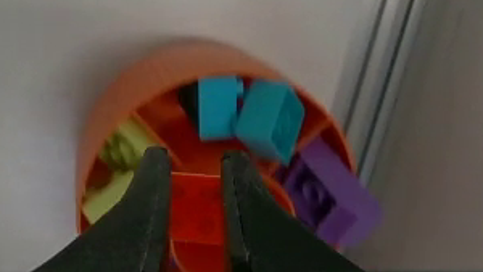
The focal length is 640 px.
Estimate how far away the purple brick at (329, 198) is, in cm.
32.9
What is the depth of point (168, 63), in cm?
34.7
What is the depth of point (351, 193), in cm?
32.2
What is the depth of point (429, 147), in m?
0.439
